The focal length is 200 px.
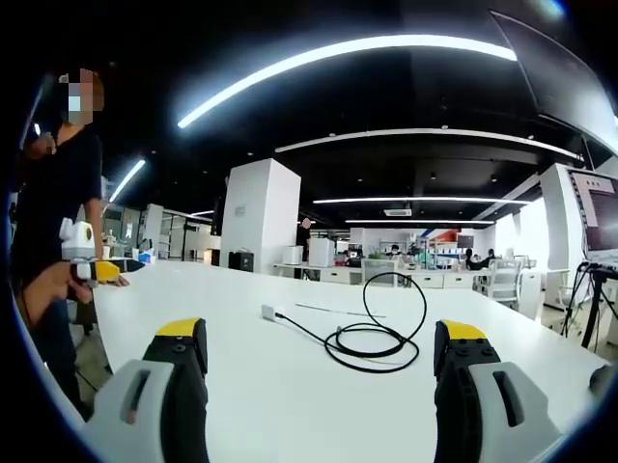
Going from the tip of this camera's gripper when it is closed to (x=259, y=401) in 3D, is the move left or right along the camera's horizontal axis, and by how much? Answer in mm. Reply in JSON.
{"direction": "left", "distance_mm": 80}

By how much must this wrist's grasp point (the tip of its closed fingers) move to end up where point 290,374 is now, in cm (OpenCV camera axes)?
(-5.2, 14.3, 11.4)

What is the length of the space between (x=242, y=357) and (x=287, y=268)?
3.336 meters

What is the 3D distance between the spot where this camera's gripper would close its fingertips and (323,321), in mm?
413

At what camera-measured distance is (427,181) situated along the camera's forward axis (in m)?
4.338

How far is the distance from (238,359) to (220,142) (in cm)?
380.6

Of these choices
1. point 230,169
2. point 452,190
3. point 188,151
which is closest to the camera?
point 188,151

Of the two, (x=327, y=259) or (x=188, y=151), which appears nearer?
(x=327, y=259)

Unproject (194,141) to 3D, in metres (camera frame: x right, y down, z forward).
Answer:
(-2.281, -1.758, 2.938)

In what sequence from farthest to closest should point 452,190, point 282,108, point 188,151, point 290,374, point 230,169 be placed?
point 452,190, point 230,169, point 188,151, point 282,108, point 290,374

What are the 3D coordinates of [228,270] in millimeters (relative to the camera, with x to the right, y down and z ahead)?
(-756, 286, 1575)

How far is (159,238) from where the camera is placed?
4.979 meters

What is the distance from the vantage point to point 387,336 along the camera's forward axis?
38.9 cm

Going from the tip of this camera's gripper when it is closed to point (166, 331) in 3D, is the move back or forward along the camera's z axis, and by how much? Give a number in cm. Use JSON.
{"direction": "back", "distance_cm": 4.3}

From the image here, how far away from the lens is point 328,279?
2.718m

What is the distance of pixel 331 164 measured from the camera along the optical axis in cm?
409.6

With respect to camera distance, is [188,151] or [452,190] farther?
[452,190]

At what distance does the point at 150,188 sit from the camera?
450.1 cm

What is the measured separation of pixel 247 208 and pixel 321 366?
3556mm

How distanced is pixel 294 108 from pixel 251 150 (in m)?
1.369

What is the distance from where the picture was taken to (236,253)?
3.043m

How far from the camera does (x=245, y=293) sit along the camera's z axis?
2.522 feet

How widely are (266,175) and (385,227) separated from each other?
157.75 inches

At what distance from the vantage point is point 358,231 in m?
6.049

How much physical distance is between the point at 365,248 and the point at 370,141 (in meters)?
3.758

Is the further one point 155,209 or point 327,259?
point 155,209

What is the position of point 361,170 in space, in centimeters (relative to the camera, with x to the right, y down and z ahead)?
(95.2, -146.6, 425.8)
